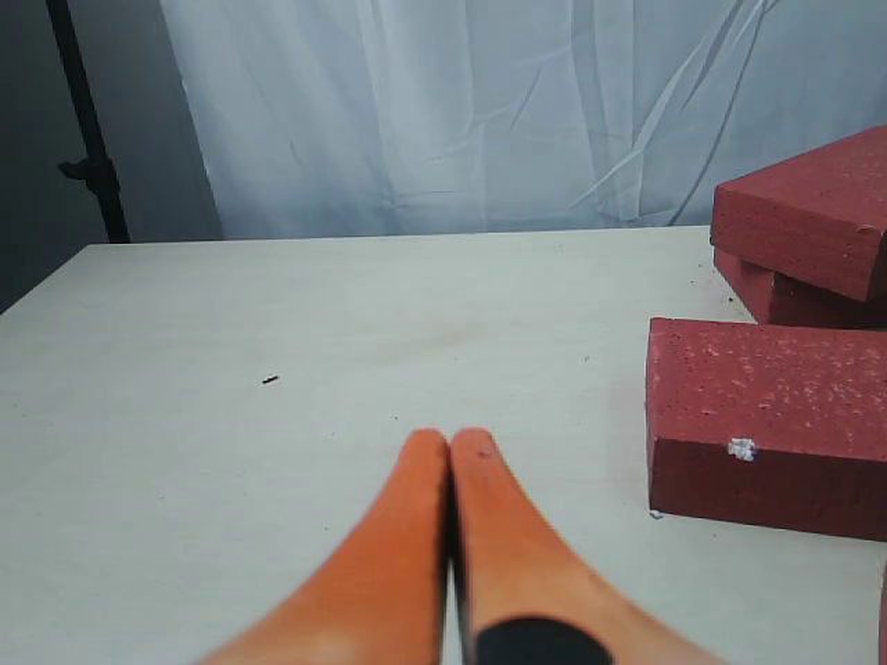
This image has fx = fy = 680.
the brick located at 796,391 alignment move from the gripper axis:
right by 7.3 inches; down by 4.0 inches
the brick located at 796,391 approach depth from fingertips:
8.8 inches
